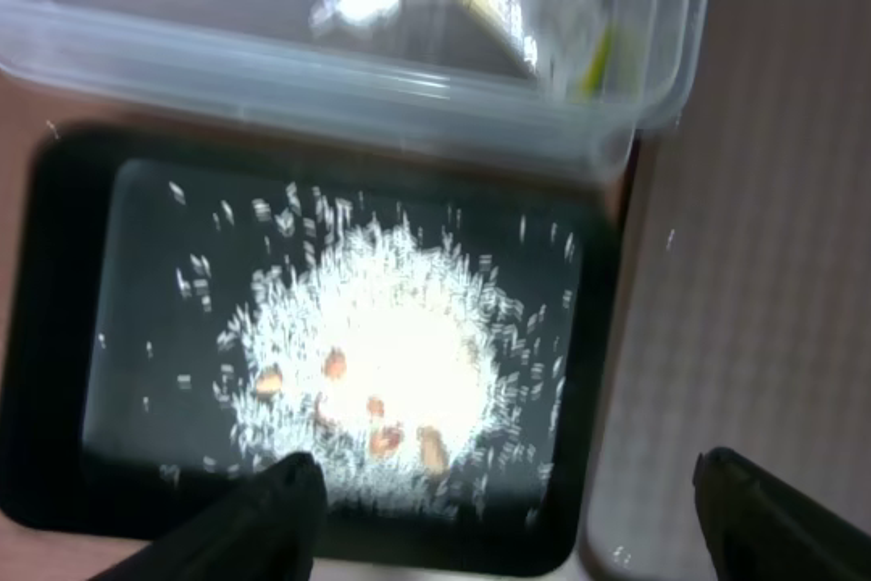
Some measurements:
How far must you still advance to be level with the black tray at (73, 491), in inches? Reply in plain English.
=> In the pointing direction, the distance still to close between the jaws and the black tray at (73, 491) is 5 in.
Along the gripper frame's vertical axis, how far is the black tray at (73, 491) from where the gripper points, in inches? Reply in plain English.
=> The up/down offset of the black tray at (73, 491) from the tool axis, in gripper coordinates, is 5 in down.
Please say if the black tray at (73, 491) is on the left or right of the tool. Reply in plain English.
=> From the hand's current position, the black tray at (73, 491) is to the left.
